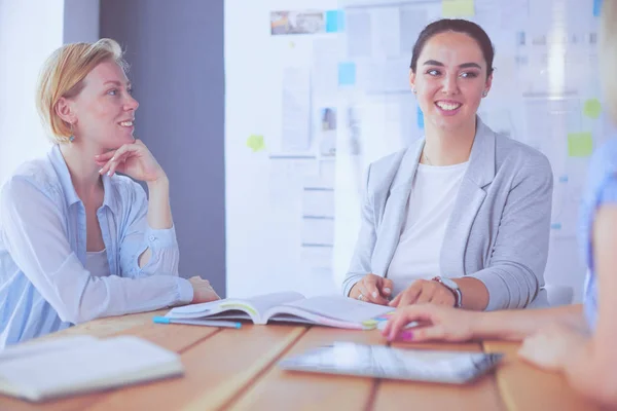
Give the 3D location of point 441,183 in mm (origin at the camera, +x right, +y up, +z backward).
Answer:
(391, 65, -1914)

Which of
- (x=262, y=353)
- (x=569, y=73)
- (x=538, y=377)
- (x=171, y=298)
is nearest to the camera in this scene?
(x=538, y=377)

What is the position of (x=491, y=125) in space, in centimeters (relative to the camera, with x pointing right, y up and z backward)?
(79, 34, -282)

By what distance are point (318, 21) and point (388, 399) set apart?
2.50 metres

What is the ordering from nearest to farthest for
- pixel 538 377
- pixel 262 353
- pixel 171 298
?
pixel 538 377 < pixel 262 353 < pixel 171 298

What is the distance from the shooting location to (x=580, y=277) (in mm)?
2734

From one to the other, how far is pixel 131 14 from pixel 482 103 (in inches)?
69.8

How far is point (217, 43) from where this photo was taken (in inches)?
125

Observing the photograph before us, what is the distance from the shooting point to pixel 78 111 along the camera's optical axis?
73.9 inches

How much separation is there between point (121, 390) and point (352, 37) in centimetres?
245

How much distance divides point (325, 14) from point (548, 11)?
97 centimetres

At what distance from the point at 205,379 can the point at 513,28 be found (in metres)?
2.44

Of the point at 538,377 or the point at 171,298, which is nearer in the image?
the point at 538,377

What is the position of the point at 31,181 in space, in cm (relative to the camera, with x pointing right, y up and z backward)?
(-68, 6, -159)

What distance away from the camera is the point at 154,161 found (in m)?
1.87

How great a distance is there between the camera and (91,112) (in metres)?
1.88

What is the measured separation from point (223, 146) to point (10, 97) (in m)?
0.98

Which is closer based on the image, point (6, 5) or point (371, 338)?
point (371, 338)

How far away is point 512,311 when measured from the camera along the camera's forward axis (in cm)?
107

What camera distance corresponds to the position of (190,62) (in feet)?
10.5

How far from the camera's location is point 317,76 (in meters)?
3.00

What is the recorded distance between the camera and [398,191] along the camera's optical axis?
192cm
